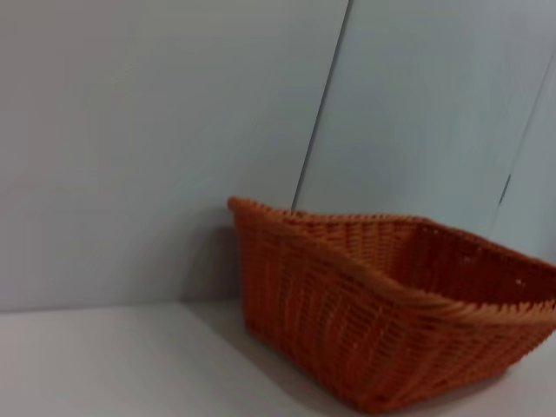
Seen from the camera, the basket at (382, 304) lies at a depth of 34.0 cm.
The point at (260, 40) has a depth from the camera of 44.5 cm.
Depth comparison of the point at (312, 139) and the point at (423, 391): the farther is the point at (312, 139).
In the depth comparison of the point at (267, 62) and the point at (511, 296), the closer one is the point at (267, 62).
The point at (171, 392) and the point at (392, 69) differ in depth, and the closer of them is the point at (171, 392).
